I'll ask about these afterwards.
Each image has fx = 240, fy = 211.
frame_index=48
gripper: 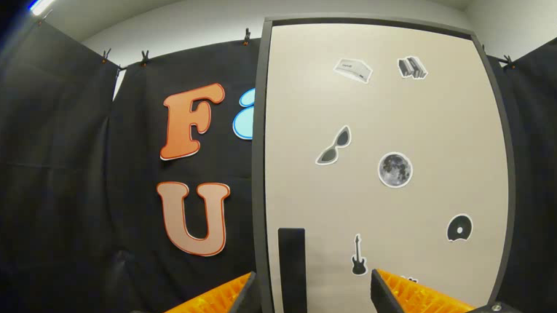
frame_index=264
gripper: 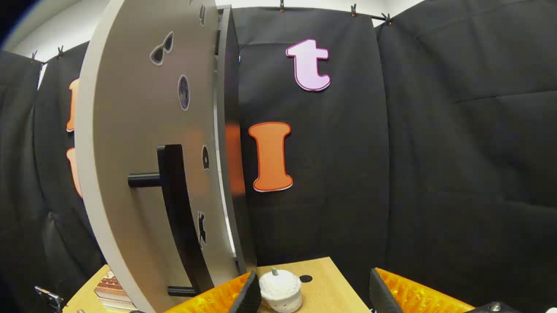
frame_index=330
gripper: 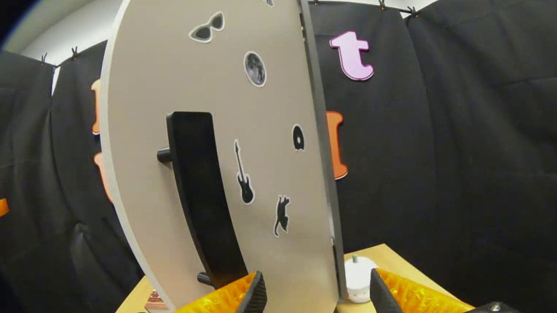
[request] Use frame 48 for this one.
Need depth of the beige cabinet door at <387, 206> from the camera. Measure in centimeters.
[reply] Around 27.5 cm
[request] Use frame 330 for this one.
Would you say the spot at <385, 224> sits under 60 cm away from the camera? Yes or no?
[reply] No
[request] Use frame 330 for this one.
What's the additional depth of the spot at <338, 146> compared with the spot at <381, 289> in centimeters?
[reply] Around 82.1 cm
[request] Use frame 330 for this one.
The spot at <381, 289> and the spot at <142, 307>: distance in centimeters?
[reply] Around 98.2 cm
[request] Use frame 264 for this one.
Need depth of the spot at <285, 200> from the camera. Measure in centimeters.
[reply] Around 64.9 cm
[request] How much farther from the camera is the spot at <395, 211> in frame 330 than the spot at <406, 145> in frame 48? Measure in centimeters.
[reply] 68.3 cm
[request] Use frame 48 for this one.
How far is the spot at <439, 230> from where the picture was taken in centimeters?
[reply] Around 25.5 cm
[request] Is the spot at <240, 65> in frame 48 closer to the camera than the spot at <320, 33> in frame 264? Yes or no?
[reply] No
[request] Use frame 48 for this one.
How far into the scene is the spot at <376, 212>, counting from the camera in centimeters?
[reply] Around 27.6 cm
